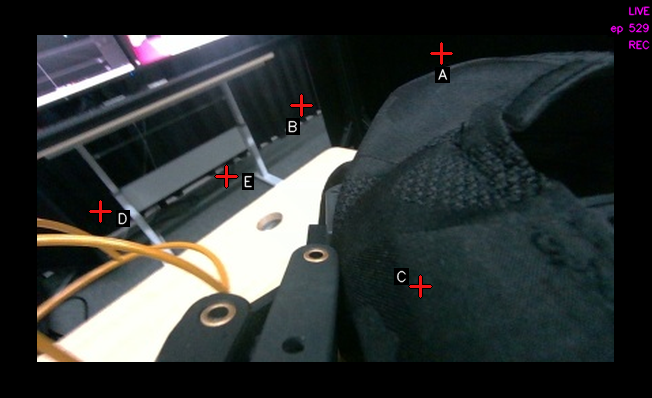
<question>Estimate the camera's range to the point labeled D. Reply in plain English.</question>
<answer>Around 1.75 meters.</answer>
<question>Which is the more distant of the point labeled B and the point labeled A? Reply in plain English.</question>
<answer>the point labeled B</answer>
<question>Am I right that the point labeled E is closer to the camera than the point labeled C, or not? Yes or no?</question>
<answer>no</answer>
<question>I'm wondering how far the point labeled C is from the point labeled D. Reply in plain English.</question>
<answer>Estimated: 2.17 meters.</answer>
